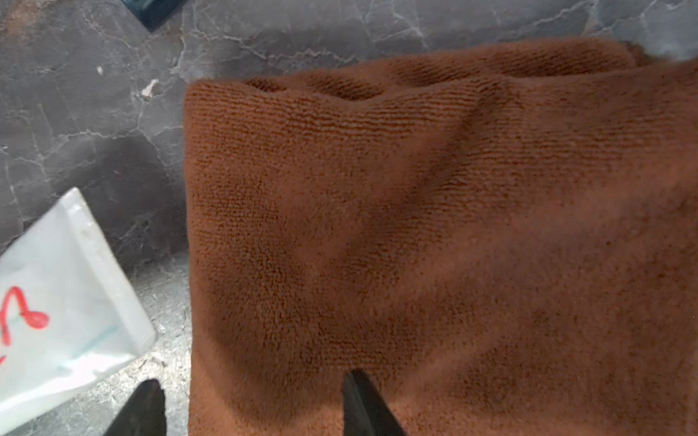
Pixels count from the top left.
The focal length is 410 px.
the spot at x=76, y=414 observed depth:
14.5 centimeters
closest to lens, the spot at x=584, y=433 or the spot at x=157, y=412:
the spot at x=157, y=412
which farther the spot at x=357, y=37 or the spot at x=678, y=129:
the spot at x=357, y=37
